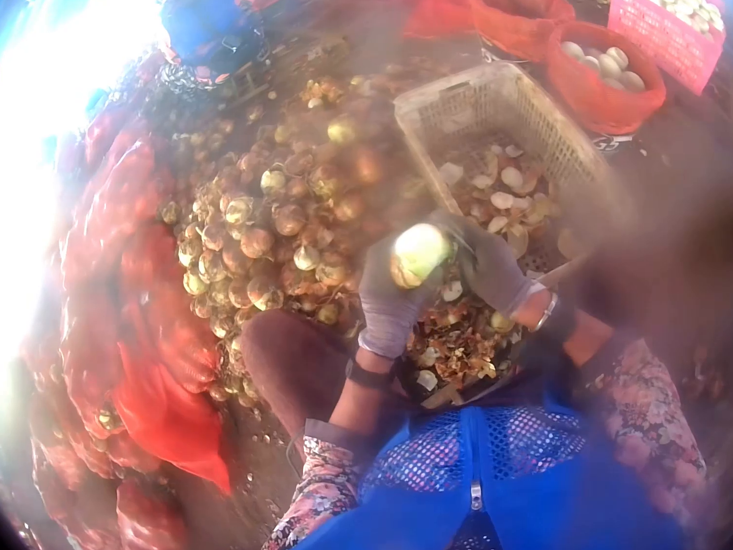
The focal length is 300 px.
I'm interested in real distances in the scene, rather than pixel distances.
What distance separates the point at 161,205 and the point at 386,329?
1145 millimetres

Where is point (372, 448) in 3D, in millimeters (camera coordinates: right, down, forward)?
(5, 220, 336)

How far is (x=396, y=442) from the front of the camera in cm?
30.1

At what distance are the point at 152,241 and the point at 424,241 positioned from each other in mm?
1111

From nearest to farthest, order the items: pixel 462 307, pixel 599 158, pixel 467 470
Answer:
pixel 467 470
pixel 599 158
pixel 462 307

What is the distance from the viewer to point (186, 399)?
78.5 centimetres

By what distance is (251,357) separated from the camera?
413mm

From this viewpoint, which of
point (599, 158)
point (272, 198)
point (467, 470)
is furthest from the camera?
point (272, 198)

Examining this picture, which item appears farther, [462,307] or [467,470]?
[462,307]

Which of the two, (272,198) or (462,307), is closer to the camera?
(462,307)

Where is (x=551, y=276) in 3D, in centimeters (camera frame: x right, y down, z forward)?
(31.6, 0.8, 44.6)

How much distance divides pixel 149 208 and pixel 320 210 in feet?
2.79

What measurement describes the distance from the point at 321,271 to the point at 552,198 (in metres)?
0.64

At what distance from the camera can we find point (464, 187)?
75.7cm

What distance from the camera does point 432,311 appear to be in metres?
0.71

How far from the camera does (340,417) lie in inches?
14.09

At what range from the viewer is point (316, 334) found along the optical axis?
0.47 meters

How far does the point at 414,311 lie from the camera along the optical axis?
0.34 meters

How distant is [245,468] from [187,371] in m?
0.38

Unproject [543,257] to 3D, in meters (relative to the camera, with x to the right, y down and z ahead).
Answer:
(0.456, -0.039, 0.679)

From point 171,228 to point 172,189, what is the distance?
0.20 m

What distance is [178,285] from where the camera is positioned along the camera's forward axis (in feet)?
2.76
